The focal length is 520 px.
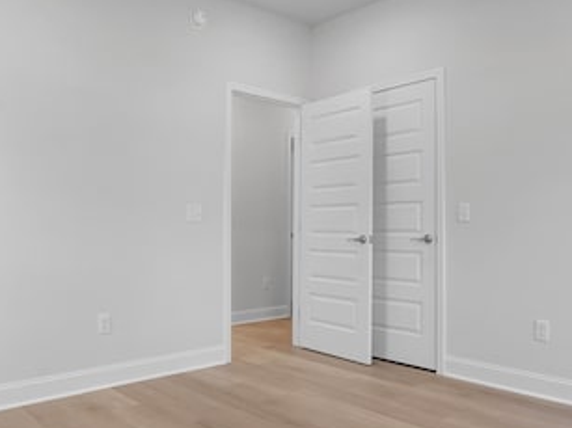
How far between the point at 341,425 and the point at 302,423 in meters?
0.21

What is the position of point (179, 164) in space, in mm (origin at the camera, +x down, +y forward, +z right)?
(-360, 3809, -784)

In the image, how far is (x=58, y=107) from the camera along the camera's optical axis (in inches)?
126

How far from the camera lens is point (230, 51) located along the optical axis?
4145 mm

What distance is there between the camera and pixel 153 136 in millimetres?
3666

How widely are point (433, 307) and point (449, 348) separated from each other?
31 cm

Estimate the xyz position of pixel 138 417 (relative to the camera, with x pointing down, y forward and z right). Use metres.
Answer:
(1.12, 2.81, -0.81)

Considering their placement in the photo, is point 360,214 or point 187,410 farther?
point 360,214

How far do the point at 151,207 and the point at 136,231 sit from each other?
21 centimetres

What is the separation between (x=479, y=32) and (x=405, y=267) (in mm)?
1760

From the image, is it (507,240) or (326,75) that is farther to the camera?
(326,75)

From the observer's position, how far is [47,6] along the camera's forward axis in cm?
320

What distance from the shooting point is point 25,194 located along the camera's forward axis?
3064 mm

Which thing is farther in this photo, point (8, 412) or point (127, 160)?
point (127, 160)

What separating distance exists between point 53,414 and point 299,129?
299 centimetres

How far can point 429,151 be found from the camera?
12.8 ft

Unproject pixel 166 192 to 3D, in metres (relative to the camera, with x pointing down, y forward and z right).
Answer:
(-0.15, 3.73, -0.86)

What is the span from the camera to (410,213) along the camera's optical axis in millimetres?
3998

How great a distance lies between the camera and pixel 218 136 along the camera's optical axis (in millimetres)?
4045

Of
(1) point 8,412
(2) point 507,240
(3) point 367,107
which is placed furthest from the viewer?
(3) point 367,107

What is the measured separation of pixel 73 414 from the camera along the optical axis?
9.36 feet

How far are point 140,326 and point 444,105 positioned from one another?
2.68m

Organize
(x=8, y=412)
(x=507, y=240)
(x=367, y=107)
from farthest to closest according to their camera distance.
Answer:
(x=367, y=107) → (x=507, y=240) → (x=8, y=412)
